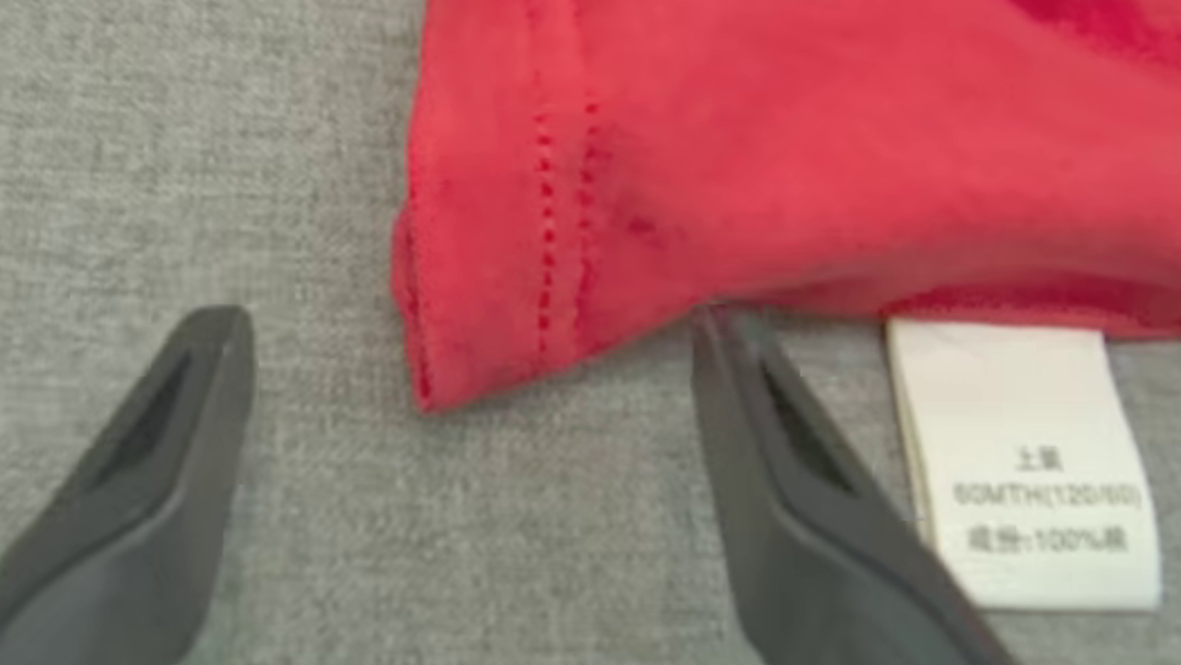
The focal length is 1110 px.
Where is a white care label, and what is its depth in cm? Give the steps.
Location: (1015, 427)
Endpoints: (1003, 329), (1052, 608)
Size in pixels = √((1052 − 1003)² + (608 − 329)²) = 283 px
Physical size ≈ 3.2 cm
Distance from the camera = focal length × physical size ÷ size in pixels = 1110 × 3.2 ÷ 283 = 12.6 cm
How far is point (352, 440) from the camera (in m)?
0.111
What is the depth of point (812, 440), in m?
0.089
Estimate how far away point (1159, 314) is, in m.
0.134
